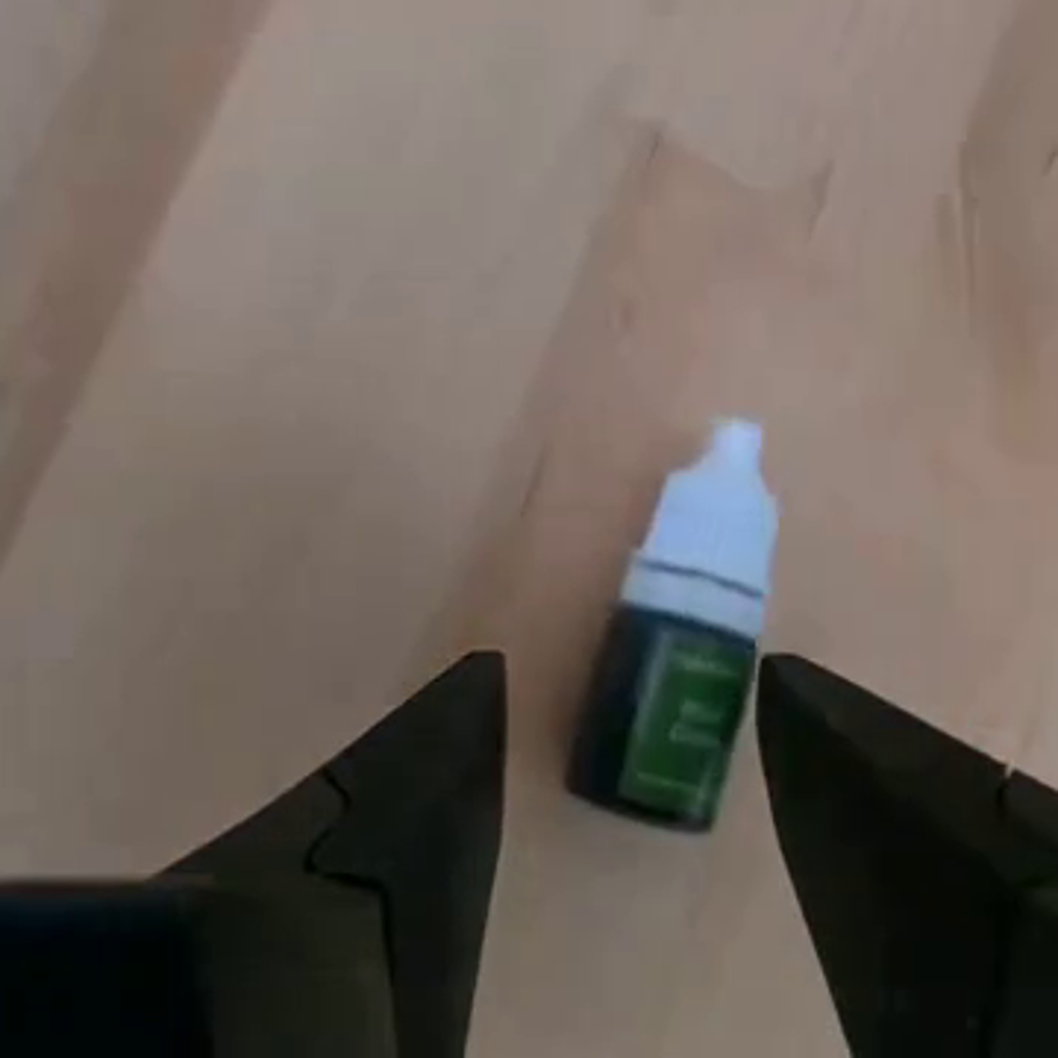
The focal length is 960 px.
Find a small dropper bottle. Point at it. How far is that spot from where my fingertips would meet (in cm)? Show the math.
Where the fingertips would meet: at (639, 703), depth ~ 11.0 cm
Small dropper bottle: at (671, 677), depth ~ 11.3 cm
Ahead = object depth - fingertip depth = 11.3 - 11.0 = 0.3 cm
Right of the fingertips ~ 0.4 cm
Down from the fingertips ~ -0.3 cm
Straight-line distance = sqrt(ahead**2 + right**2 + down**2) = sqrt(0.3**2 + 0.4**2 + (-0.3)**2) = 0.6 cm
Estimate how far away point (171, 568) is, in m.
0.11
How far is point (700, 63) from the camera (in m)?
0.13
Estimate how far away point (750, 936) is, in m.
0.14
